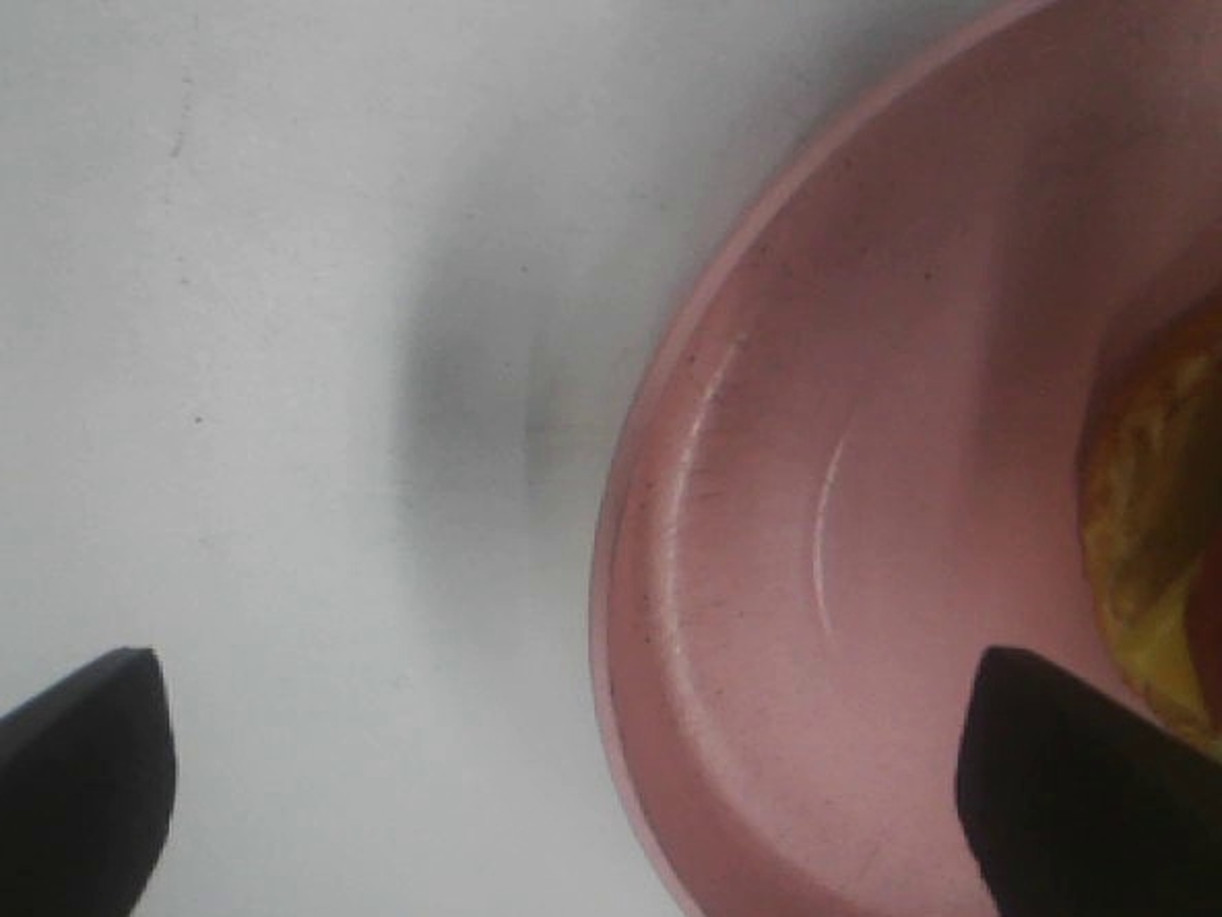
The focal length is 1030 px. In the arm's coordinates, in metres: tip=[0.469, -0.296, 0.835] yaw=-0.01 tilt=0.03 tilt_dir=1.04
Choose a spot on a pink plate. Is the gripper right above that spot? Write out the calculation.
Pink plate: pixel (830, 622)
Going straight down, the gripper lands at: (548, 485)
Gap right in the picture ≈ 0.053 m
Gap up in the picture ≈ -0.023 m
Picture right, in the arm's axes = (cos(yaw), sin(yaw)) = (cos(-0.01), sin(-0.01)) = (1.000, -0.010)
Picture up, in the arm's axes = (-sin(yaw), cos(yaw)) = (0.010, 1.000)
Move = gap right × picture right + gap up × picture up = 0.053 × (1.000, -0.010) + (-0.023) × (0.010, 1.000) = (0.053, -0.024) m
Target = tip + move = (0.469, -0.296) + (0.053, -0.024) = (0.522, -0.320) m
Length of the move = √(0.053² + (-0.024)²) = 0.058 m
Lined up (within 0.02 m)? 0.058 ≥ 0.02, so no
